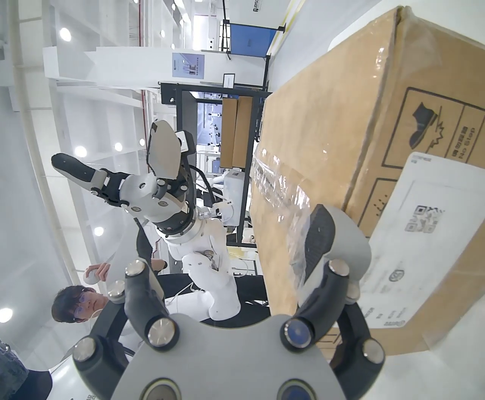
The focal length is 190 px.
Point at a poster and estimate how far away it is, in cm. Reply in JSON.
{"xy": [188, 64], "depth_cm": 308.7}
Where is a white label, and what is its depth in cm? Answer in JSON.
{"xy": [435, 242], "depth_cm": 10.4}
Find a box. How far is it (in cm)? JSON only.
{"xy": [322, 113], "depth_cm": 11.9}
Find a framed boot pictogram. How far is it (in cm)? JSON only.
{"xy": [427, 121], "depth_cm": 7.6}
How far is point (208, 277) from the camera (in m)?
0.371
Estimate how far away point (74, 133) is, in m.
3.410
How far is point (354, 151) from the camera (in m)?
0.091
